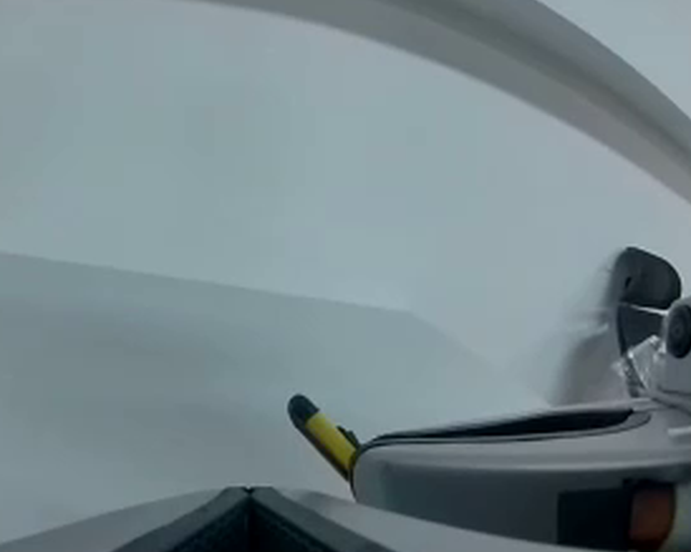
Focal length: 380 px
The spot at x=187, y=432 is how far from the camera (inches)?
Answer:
11.9 in
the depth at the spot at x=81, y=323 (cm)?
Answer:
42.8 cm
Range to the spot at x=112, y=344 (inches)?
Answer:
15.9 in
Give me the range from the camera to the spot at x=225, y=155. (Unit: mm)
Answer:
725 mm
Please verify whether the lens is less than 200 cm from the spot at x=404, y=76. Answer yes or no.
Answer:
yes
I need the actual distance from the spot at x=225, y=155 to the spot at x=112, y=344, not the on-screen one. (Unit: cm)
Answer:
46.4 cm
